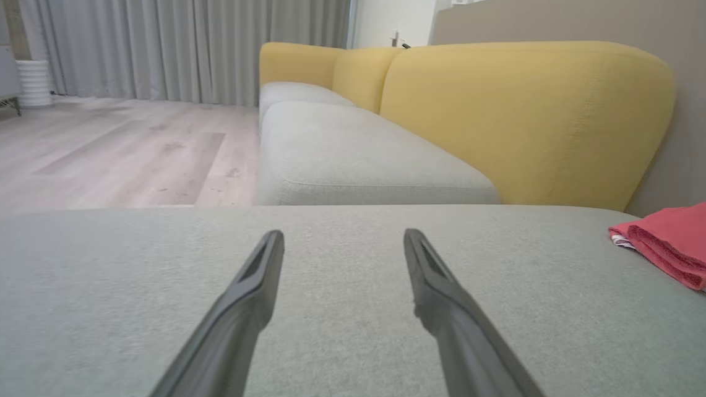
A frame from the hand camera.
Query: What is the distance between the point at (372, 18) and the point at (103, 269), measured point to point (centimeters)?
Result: 290.1
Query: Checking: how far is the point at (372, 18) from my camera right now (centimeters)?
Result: 263.3
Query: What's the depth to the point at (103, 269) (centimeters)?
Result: 23.5
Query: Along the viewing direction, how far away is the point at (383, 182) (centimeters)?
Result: 63.3
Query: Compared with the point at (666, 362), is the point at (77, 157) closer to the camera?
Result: no
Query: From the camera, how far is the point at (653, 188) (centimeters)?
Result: 72.9
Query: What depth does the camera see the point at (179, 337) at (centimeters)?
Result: 18.5
